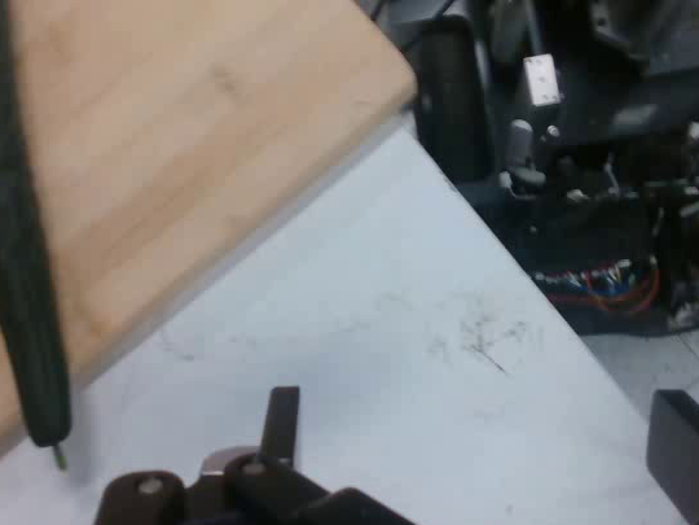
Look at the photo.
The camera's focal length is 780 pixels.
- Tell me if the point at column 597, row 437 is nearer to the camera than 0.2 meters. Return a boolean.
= False
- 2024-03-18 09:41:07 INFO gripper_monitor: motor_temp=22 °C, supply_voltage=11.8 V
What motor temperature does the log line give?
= 22 °C
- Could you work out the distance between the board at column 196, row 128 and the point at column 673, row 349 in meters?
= 0.901
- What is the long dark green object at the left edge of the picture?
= It looks like a cucumber.
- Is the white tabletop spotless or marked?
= It is marked with some dark scuffs and scratches.
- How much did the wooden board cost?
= I can't tell from the photo.
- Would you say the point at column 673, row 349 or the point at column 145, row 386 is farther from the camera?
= point at column 673, row 349
